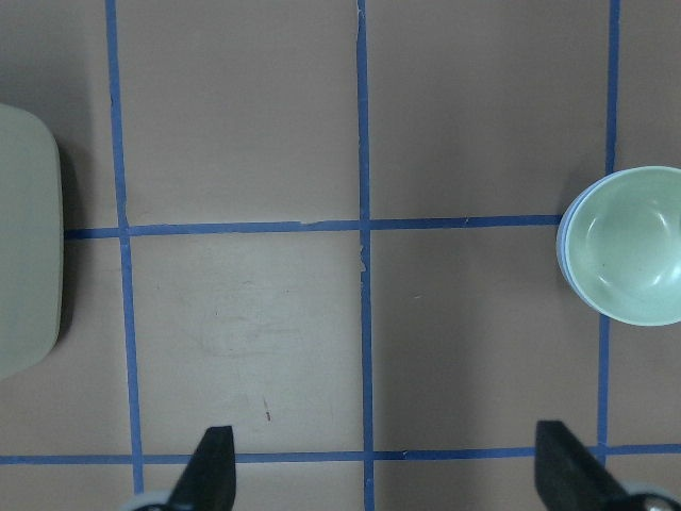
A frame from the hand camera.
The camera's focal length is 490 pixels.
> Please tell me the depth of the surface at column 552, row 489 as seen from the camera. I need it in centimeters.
Roughly 13.4 centimeters.
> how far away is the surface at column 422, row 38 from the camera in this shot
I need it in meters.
0.471 meters.
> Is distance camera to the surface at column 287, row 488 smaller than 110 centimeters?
Yes.
